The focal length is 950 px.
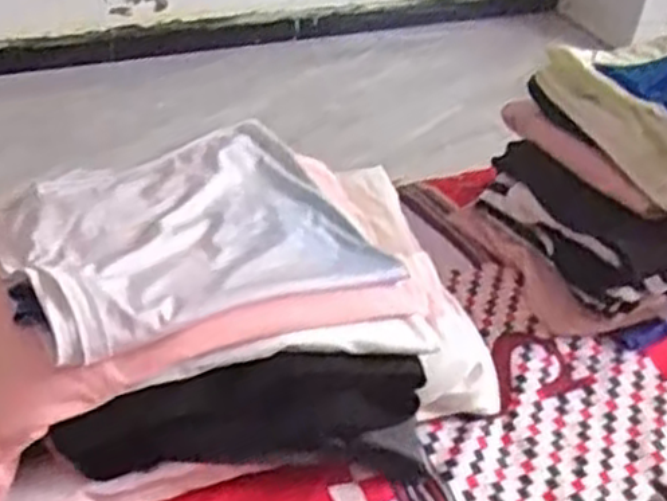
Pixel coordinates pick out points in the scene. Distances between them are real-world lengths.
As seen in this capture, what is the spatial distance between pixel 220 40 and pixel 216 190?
1814 mm

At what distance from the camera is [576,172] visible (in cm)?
105.7

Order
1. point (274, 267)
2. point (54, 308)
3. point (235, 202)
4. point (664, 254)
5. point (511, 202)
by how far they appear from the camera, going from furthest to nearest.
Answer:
point (511, 202) > point (664, 254) > point (235, 202) > point (274, 267) > point (54, 308)

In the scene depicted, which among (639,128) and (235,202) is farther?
(639,128)

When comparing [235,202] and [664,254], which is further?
[664,254]

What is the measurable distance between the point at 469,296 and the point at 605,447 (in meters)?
0.212

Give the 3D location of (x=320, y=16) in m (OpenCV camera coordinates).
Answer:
(-0.039, -0.663, 2.684)

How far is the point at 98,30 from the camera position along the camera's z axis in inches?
96.94

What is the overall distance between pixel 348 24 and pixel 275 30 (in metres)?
0.225

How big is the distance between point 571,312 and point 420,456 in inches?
10.37

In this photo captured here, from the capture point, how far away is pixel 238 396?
2.318 ft

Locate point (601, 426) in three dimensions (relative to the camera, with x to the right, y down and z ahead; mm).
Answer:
(245, 161, 900)

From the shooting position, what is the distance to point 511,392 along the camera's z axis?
2.968 ft

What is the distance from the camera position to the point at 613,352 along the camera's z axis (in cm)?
97.3

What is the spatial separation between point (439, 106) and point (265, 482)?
5.709 ft

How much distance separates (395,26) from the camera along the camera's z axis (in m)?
2.746

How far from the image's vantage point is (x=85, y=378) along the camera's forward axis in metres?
0.633

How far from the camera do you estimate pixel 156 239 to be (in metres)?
0.764

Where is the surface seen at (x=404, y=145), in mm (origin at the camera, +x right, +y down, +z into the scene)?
(163, -242, 2208)

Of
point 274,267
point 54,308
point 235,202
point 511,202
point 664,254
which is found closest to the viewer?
point 54,308

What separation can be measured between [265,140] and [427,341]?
0.250 m

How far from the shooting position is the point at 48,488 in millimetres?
668

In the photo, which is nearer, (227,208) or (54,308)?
(54,308)
